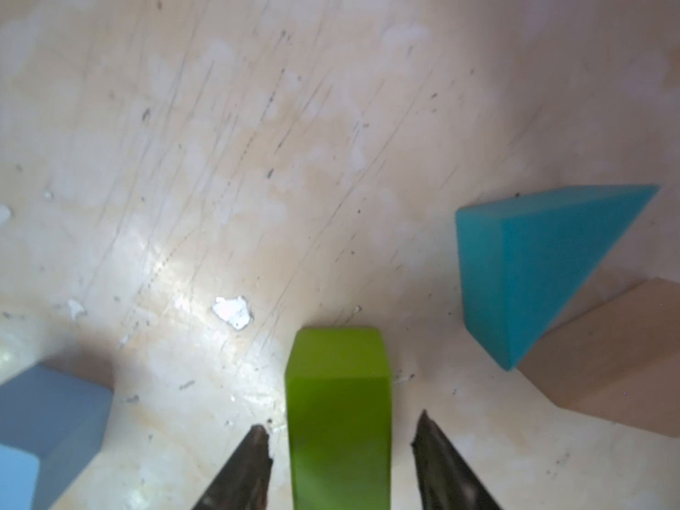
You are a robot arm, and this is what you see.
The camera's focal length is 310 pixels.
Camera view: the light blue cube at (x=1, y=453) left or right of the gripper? left
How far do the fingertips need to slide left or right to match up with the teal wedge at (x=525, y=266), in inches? right: 1.9 in
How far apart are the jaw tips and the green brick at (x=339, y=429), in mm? around 11 mm
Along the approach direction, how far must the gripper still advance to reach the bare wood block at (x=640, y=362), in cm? around 0.7 cm
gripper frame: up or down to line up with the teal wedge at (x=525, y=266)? up
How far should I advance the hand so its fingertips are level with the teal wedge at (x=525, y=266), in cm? around 1.1 cm
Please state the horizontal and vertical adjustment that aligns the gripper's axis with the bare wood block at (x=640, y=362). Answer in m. right: 0.087 m / up: 0.024 m
